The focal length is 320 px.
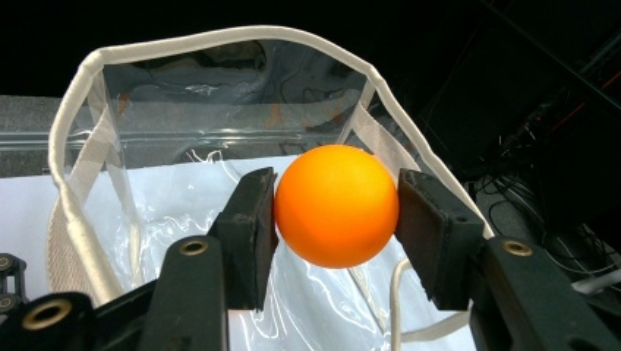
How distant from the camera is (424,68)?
1324 mm

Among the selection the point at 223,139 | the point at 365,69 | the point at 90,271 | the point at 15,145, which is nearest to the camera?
the point at 90,271

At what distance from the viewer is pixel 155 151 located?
1.057 feet

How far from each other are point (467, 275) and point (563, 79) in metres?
1.10

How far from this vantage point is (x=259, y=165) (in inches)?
17.14

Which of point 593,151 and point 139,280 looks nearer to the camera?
point 139,280

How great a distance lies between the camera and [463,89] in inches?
52.70

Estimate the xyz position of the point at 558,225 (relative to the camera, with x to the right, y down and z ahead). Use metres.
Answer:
(1.105, 0.227, 1.401)

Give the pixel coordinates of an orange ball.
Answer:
[337, 205]

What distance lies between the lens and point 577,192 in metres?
1.35

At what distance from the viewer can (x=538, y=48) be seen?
0.93 meters

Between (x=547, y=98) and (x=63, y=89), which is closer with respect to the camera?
(x=63, y=89)

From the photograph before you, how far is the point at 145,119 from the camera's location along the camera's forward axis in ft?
0.87

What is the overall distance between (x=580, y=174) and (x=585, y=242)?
43.5 centimetres

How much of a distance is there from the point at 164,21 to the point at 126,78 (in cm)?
104.0

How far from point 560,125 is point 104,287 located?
79.03 inches

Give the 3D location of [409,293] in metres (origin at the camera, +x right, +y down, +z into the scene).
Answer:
(0.122, 0.145, 0.387)

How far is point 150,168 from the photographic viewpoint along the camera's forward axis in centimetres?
38.2
